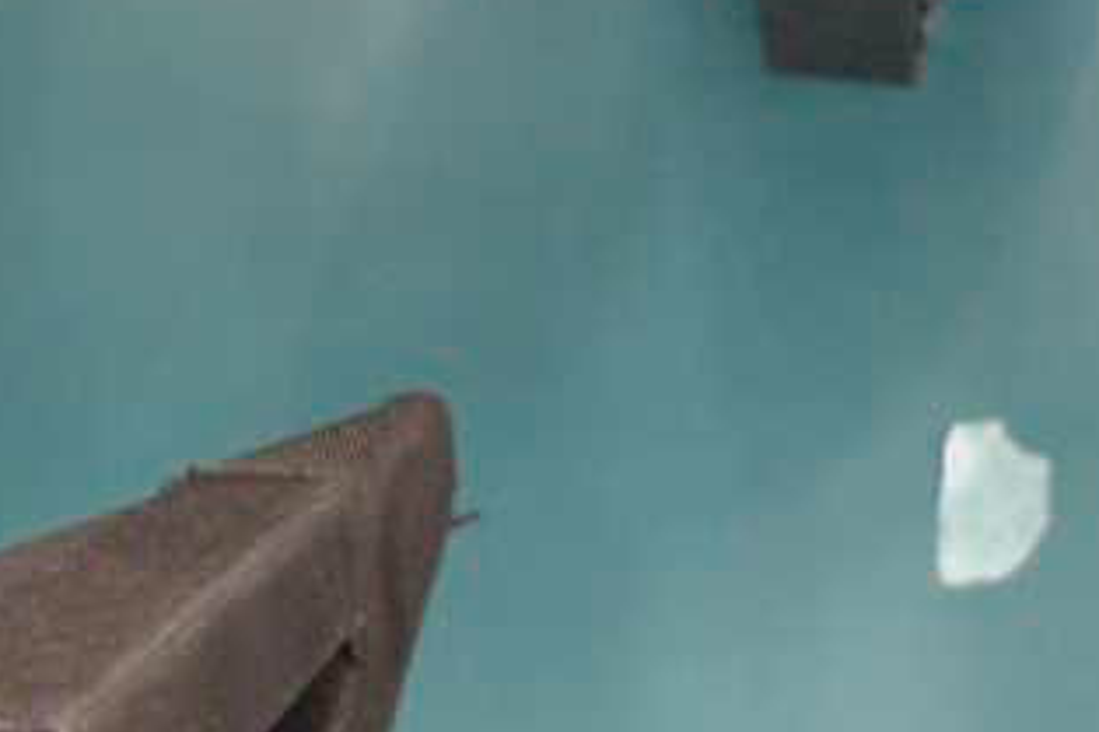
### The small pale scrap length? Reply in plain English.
It's 0.02 m long.

